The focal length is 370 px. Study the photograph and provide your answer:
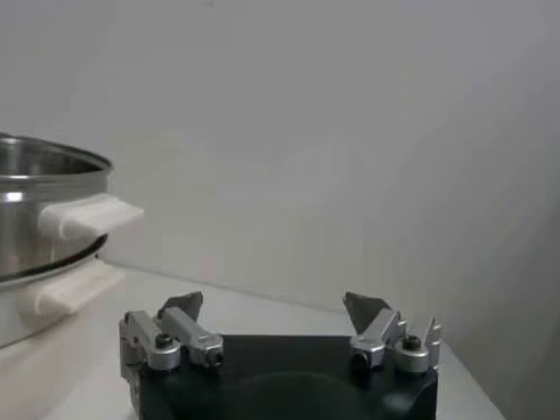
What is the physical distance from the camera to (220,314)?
1.886 feet

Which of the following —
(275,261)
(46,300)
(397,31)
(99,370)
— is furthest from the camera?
(275,261)

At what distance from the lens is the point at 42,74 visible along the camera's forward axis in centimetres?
60.9

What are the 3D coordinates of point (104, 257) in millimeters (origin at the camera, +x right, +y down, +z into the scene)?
(-325, 87, 668)

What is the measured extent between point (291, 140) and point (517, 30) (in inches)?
14.35

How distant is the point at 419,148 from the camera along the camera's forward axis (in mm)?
606

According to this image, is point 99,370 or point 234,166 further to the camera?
point 234,166

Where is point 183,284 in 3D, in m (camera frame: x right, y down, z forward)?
(-0.171, 0.131, 0.645)

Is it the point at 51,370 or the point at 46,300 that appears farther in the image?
the point at 51,370

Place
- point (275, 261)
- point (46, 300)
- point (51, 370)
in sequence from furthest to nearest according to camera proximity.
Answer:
point (275, 261) → point (51, 370) → point (46, 300)

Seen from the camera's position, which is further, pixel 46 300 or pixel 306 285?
pixel 306 285

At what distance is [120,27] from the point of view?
1.935 ft

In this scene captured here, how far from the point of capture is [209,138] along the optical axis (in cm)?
61.9

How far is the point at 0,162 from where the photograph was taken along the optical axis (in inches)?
16.46

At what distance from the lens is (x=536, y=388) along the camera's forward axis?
0.68 m

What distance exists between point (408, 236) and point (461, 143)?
0.552 feet

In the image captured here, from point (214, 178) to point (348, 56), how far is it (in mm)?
287

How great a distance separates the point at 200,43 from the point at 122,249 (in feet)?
1.25

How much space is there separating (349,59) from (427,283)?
0.39 metres

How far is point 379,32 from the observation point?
0.57 m

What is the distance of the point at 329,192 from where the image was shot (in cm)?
62.7

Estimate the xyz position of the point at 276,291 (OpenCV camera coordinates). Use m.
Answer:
(-0.007, 0.145, 0.666)

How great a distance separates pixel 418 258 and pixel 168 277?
17.19 inches
